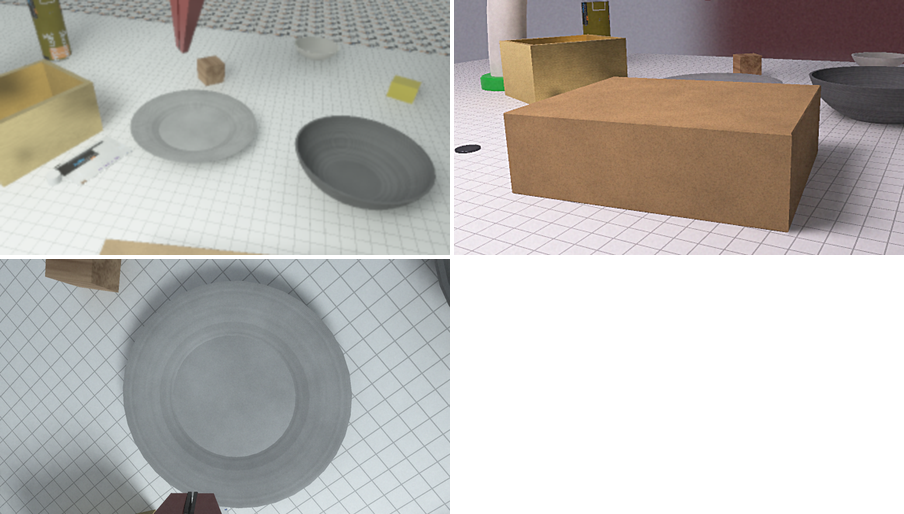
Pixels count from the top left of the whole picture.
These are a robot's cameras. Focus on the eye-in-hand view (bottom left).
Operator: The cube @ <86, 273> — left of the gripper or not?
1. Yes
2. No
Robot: 1
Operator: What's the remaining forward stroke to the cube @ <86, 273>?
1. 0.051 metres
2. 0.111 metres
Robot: 2
